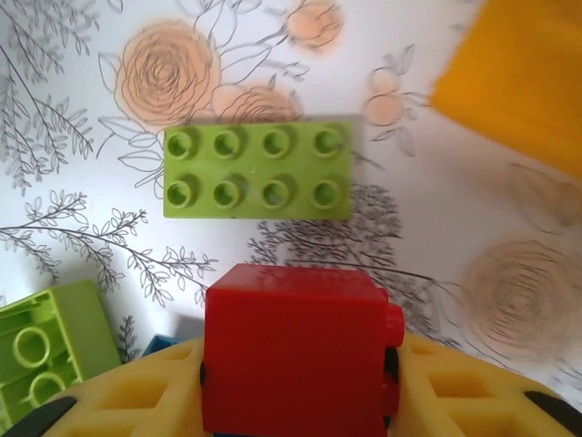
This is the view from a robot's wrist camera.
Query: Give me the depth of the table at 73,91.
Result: 14 cm
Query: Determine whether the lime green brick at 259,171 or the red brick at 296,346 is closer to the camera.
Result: The red brick
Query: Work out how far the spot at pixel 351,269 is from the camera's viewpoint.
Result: 12 cm
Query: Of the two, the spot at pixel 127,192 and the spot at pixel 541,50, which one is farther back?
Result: The spot at pixel 127,192
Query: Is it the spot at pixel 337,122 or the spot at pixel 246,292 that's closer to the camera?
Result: The spot at pixel 246,292
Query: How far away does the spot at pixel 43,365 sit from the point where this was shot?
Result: 12 cm
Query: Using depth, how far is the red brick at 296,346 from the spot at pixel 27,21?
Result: 16 cm
